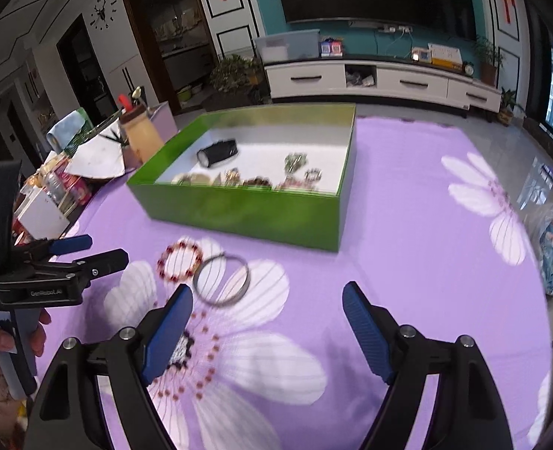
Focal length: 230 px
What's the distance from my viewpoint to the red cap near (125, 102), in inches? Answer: That's 13.7 in.
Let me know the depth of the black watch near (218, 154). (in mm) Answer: I'd say 358 mm.
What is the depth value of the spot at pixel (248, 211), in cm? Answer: 21.4 cm.
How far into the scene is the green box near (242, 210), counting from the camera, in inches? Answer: It's 8.5 in away.
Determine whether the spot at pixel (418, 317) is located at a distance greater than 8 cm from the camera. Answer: Yes.
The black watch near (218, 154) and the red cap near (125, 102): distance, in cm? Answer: I'd say 25.8 cm.
